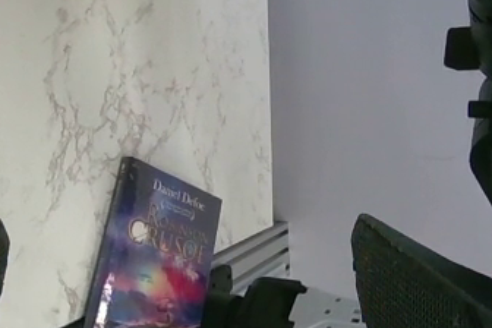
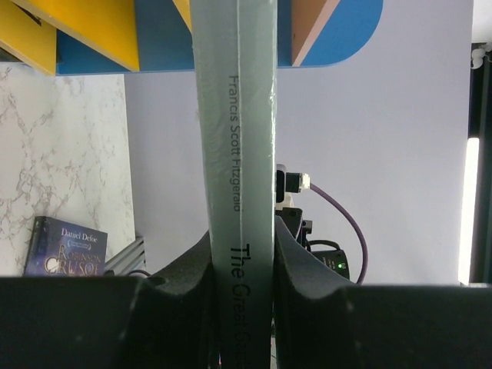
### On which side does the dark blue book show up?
left

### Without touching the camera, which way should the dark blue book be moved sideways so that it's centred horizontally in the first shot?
right

